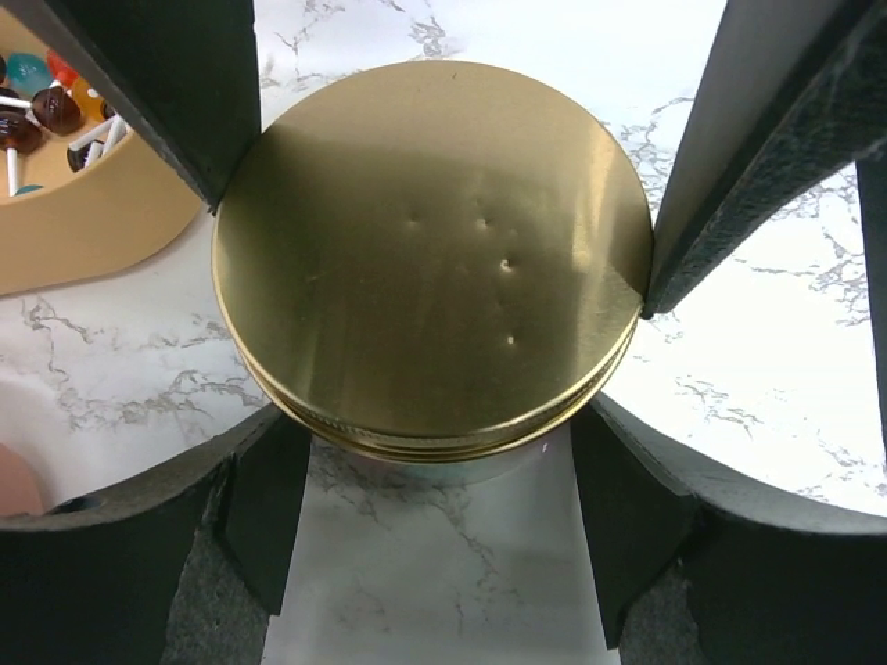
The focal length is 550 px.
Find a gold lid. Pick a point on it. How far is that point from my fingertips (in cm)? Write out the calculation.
Where the fingertips would meet: pixel (445, 402), depth ≈ 14.9 cm
Gold lid: pixel (433, 245), depth ≈ 9.6 cm
Forward = object depth − fingertip depth = 9.6 − 14.9 = -5.3 cm
Right of the fingertips ≈ -0.2 cm
Down from the fingertips ≈ -3.4 cm
Distance = √(forward² + right² + down²) = √((-5.3)² + (-0.2)² + (-3.4)²) = 6.3 cm
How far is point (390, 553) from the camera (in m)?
0.139
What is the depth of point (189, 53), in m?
0.087
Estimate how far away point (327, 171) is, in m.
0.103
